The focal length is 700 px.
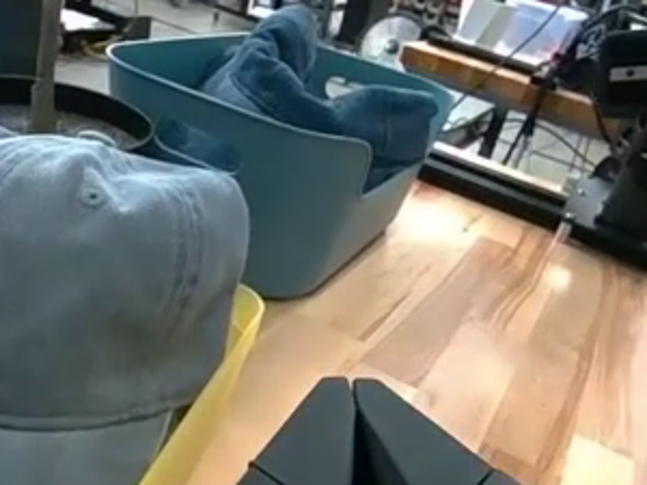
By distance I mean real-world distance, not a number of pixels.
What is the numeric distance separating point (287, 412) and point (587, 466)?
0.17m

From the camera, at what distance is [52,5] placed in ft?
1.17

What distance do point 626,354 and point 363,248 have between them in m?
0.21

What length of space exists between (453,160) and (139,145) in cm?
49.8

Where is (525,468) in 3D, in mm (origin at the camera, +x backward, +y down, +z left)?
(-364, 119, -106)

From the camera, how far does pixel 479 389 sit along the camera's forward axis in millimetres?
423

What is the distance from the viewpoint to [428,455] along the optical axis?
77mm

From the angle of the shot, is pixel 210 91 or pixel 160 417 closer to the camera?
pixel 160 417

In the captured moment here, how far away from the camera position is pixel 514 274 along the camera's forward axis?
23.47 inches

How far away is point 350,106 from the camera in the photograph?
1.595 ft

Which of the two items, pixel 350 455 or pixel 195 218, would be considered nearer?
pixel 350 455

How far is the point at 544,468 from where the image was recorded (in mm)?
368

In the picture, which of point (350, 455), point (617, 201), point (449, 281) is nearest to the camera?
point (350, 455)

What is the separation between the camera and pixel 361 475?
0.09 m

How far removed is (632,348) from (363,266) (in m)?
0.21

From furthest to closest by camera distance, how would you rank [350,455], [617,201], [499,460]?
[617,201], [499,460], [350,455]

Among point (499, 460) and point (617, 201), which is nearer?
point (499, 460)

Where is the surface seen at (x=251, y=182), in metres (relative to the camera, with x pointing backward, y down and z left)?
(-0.407, -0.034, 0.042)

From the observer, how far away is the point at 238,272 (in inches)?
11.19

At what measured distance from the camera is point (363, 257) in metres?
0.55

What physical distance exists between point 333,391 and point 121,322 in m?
0.15

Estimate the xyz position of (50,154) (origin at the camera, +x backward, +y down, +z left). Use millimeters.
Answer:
(-242, -31, 95)

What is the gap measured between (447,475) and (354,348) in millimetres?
361
